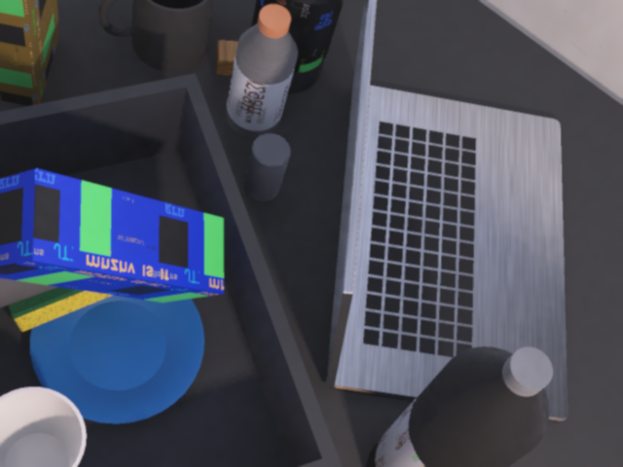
**Identify whichever of the plate seen at x=120, y=356 and the bottle seen at x=472, y=413 lies farther from the camera.**
The plate is more distant.

**Estimate the real-world distance between the plate seen at x=120, y=356 and the bottle seen at x=472, y=413. I need it in cm. No need to be exact.**
Roughly 38 cm.

**Estimate how far from the lens the cylinder seen at x=267, y=166 is. I need it in cm. No need to be exact.**
About 99 cm.

**Estimate how far from the lens point x=0, y=312 is. I need it in cm. No need to be exact.**
Depth: 95 cm.

**For the log: distance between point x=0, y=312 and the cylinder seen at x=267, y=166 (cm)? No need to be exact.**
They're about 29 cm apart.

**Where along the depth axis is point x=599, y=277, counting from the camera (cm)? No need to be exact.**
About 109 cm.

**Estimate the camera's range to point x=295, y=378. I need it in cm. No need to be exact.**
85 cm from the camera.

